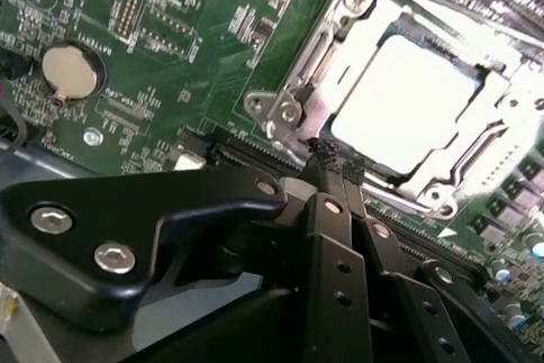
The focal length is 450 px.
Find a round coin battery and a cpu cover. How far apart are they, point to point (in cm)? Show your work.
Round coin battery: pixel (73, 71), depth ≈ 16.4 cm
Cpu cover: pixel (297, 79), depth ≈ 16.3 cm
Difference across the image ≈ 8.3 cm
Depth difference = 16.4 - 16.3 = 0.1 cm
Straight-line distance = √(difference across the image² + depth difference²) = √(8.3² + 0.1²) = 8.3 cm
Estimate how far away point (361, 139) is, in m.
0.17
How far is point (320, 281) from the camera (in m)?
0.08
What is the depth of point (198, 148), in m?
0.17
